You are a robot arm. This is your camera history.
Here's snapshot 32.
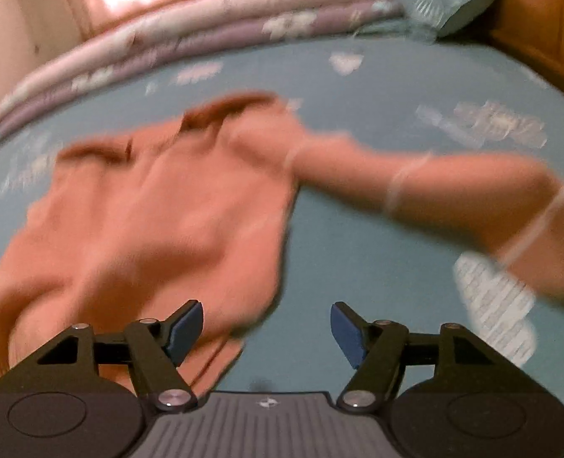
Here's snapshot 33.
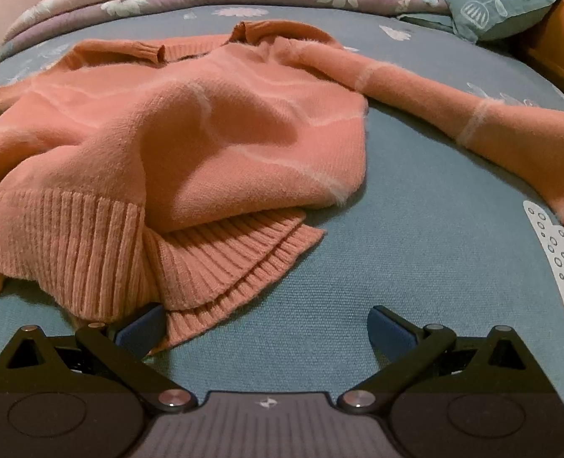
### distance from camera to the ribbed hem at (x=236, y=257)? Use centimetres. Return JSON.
{"answer_cm": 16.0}

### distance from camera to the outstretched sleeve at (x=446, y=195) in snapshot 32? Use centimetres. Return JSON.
{"answer_cm": 23.2}

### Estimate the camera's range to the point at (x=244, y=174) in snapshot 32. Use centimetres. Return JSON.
{"answer_cm": 36.1}

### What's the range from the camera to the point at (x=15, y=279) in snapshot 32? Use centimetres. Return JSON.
{"answer_cm": 22.5}

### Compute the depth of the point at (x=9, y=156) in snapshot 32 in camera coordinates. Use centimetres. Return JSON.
{"answer_cm": 71.9}

